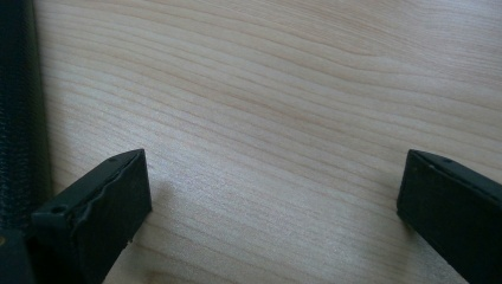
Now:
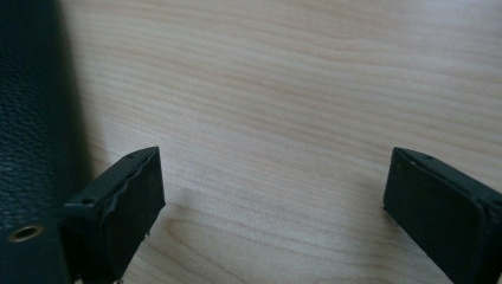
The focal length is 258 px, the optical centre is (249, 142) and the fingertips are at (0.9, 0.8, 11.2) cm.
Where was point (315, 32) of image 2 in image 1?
[331, 45]
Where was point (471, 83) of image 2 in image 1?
out of view
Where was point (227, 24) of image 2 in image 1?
[232, 29]
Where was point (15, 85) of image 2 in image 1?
out of view
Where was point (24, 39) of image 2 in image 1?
out of view
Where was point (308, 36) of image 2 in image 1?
[323, 49]
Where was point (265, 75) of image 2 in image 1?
[273, 94]
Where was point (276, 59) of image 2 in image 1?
[285, 76]
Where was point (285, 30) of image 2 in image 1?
[297, 41]
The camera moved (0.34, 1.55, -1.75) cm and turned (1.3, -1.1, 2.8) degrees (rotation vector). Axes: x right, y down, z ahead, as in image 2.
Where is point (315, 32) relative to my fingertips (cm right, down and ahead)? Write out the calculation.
Match in image 1: (331, 45)
Lens distortion: small
Without the rotation = (331, 45) rotated by (-1.3, 1.1, -2.8) degrees = (331, 47)
Disparity in x = 331 − 315 = 16 px
Pixels from centre = 331 − 249 = 82 px
Depth = (focal length × move right − pixels from centre × move ahead) / disparity = (258 × 0.34 − 82 × (-1.75)) / 16 = (87.72 − (-143.5)) / 16 = 231.22 / 16 = 14.5 cm
Right of the camera = (x − centre x) × depth / focal length = (315 − 249) × 14.5 / 258 = 3.7 cm
Down from the camera = (y − centre y) × depth / focal length = (32 − 142) × 14.5 / 258 = -6.2 cm
From the fingertips = (right, down, depth) − fingertips = (3.7, -6.2, 14.5) − (0.9, 0.8, 11.2) = (2.8, -7.0, 3.3) cm
Would the fingertips close on that exact spot? no
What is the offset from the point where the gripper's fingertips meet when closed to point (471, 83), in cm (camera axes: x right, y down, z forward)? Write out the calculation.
Match in image 1: out of view, so can't triangulate
Estimated depth ≈ 12.9 cm
Right of the camera = (x − centre x) × depth / focal length = (471 − 249) × 12.9 / 258 = 11.1 cm
Down from the camera = (y − centre y) × depth / focal length = (83 − 142) × 12.9 / 258 = -3.0 cm
From the fingertips = (right, down, depth) − fingertips = (11.1, -3.0, 12.9) − (0.9, 0.8, 11.2) = (10.2, -3.8, 1.7) cm
Would the fingertips close on that exact spot? no
